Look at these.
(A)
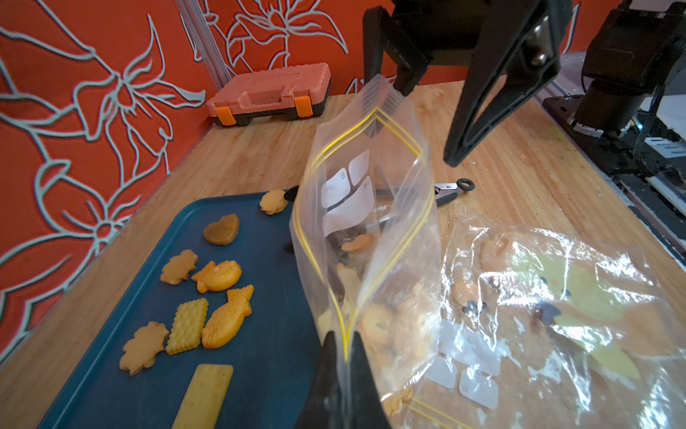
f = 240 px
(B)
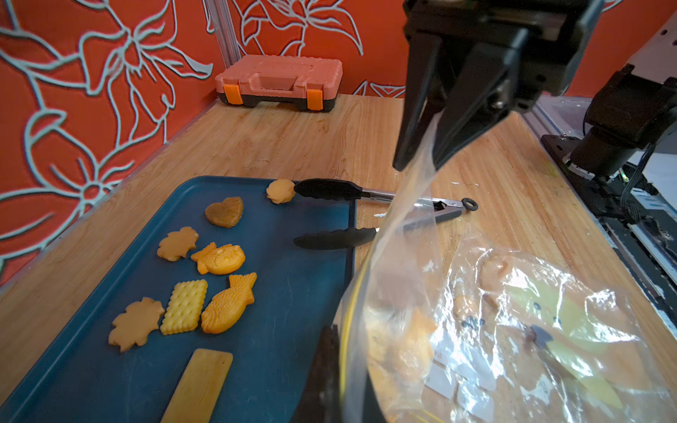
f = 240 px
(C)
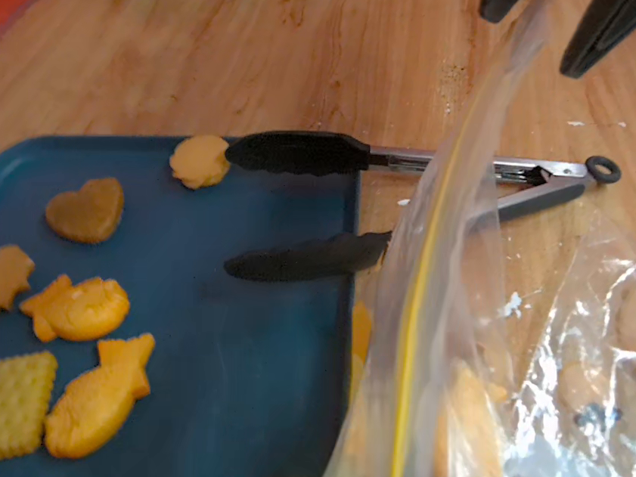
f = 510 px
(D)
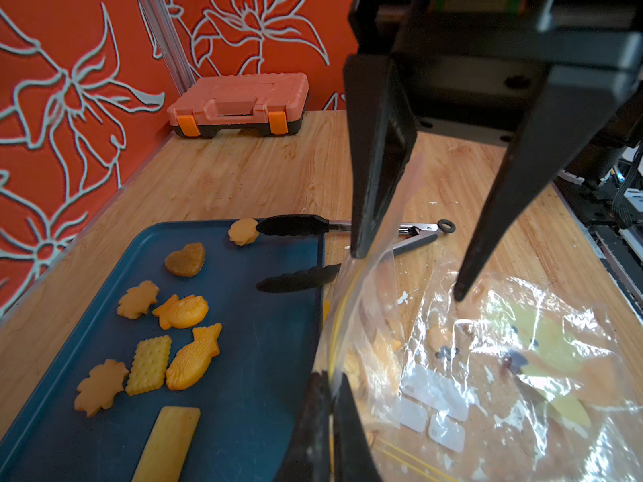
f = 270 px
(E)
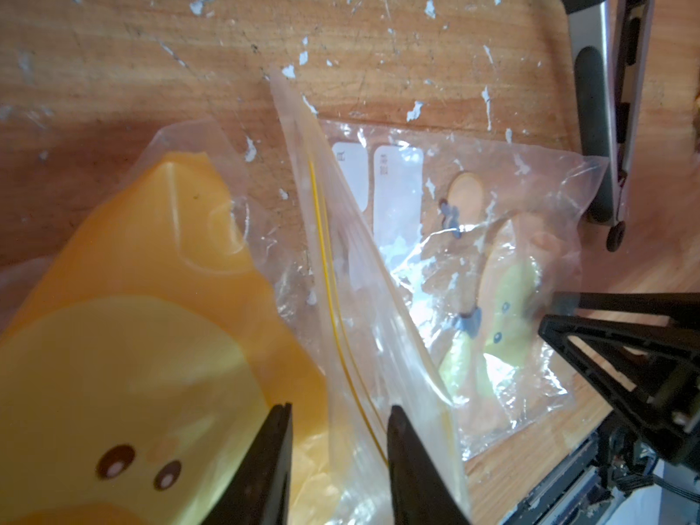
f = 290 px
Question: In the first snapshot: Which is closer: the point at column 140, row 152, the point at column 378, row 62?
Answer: The point at column 378, row 62.

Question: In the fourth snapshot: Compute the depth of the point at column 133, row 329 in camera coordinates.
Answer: 31.0 centimeters.

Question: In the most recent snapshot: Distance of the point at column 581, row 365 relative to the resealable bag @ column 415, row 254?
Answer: 14.3 centimeters.

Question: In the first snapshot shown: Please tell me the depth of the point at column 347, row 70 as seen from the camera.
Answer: 66.7 centimeters.

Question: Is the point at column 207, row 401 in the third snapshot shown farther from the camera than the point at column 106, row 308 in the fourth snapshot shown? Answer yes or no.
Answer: No.

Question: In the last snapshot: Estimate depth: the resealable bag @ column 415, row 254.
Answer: 14.8 centimeters.

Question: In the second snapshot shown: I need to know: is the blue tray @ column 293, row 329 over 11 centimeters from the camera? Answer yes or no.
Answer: Yes.

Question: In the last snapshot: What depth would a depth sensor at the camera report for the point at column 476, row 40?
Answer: 15.1 centimeters.

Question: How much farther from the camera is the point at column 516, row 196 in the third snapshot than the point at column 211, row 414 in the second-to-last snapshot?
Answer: 6.1 centimeters.

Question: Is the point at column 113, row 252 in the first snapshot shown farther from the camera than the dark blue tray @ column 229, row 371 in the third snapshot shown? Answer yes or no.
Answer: Yes.

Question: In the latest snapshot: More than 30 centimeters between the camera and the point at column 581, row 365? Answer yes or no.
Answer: No.

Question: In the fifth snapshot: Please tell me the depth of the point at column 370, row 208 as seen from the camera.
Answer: 13.1 centimeters.

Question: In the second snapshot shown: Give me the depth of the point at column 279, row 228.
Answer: 31.5 centimeters.

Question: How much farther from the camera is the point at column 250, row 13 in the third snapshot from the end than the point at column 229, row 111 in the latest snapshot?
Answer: 39.8 centimeters.

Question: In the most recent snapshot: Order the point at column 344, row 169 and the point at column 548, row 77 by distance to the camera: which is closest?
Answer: The point at column 344, row 169.

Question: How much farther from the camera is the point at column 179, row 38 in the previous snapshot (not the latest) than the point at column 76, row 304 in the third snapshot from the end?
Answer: 34.2 centimeters.

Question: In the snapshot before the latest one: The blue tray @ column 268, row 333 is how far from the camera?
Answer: 28.9 centimeters.

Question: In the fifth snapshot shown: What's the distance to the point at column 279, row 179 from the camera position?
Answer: 11.0 centimeters.

